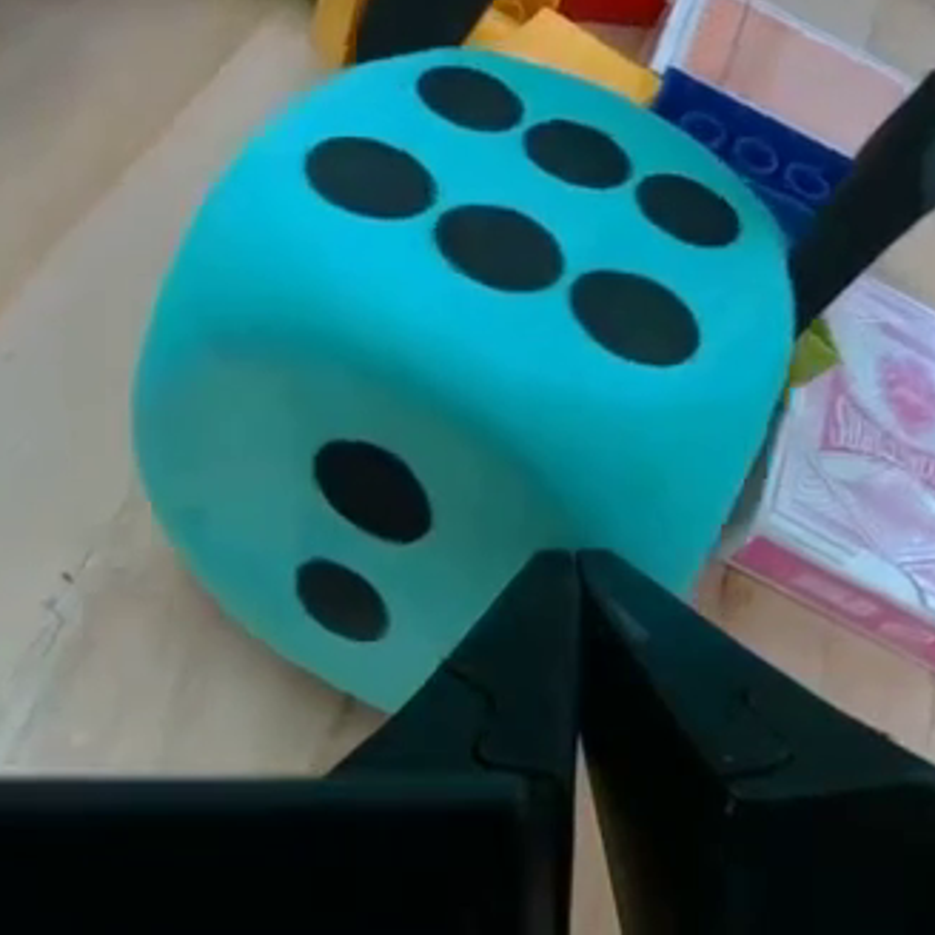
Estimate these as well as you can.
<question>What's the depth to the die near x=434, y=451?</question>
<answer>~0.109 m</answer>
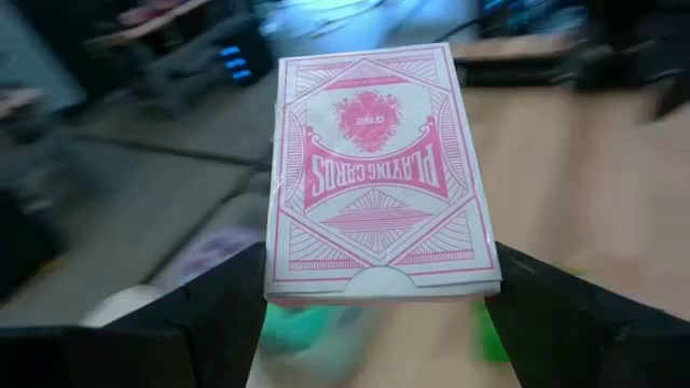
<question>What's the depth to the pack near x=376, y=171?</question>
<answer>~0.109 m</answer>
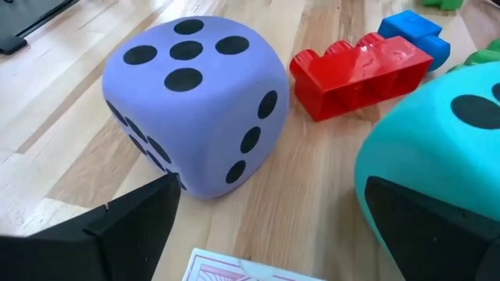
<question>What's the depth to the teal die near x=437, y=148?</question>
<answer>~0.089 m</answer>
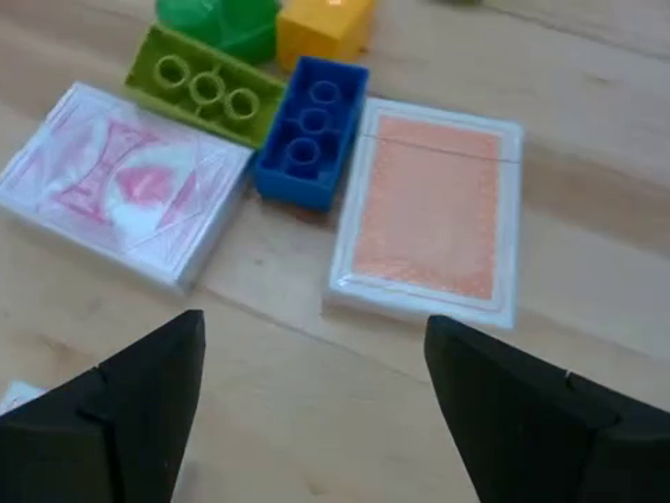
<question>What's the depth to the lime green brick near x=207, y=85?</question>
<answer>~0.200 m</answer>
